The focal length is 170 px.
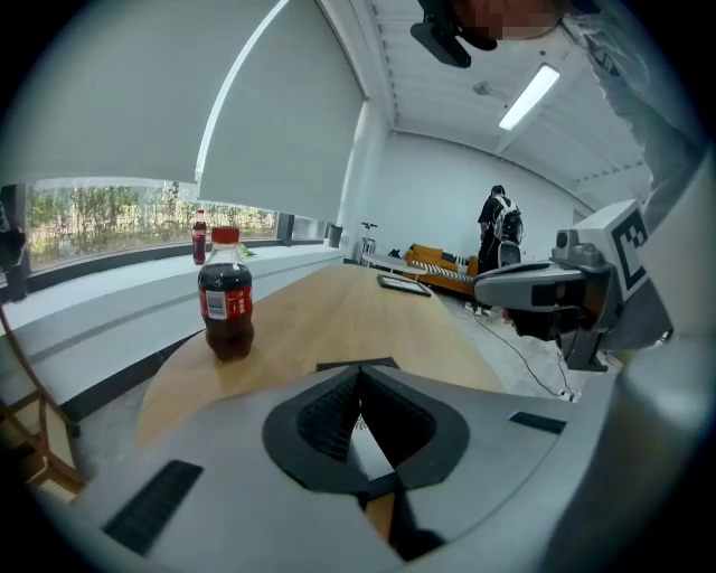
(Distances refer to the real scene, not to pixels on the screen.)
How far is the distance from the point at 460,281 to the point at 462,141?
2.613 m

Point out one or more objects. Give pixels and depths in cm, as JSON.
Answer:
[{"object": "cola bottle", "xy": [226, 308], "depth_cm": 15.2}]

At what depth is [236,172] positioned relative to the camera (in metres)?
0.726

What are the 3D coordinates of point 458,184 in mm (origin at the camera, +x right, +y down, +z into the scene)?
(1880, -1867, 2617)

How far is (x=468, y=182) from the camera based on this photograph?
2.562 metres

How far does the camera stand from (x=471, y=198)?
103.16 inches

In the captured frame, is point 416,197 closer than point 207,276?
No

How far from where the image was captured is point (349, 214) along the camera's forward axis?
2196mm

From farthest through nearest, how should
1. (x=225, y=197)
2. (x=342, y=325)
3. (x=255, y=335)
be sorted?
(x=225, y=197), (x=342, y=325), (x=255, y=335)

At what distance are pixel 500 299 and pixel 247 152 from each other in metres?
1.249

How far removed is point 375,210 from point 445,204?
1342 millimetres

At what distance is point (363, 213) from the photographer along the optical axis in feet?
8.329

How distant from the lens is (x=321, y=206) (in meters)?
1.726

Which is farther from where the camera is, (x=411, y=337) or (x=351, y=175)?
(x=351, y=175)

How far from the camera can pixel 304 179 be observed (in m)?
1.312

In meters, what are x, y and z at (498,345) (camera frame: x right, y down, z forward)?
(1.475, 0.647, 1.410)

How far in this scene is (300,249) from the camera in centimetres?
150.4

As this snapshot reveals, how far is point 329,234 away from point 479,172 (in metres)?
3.083
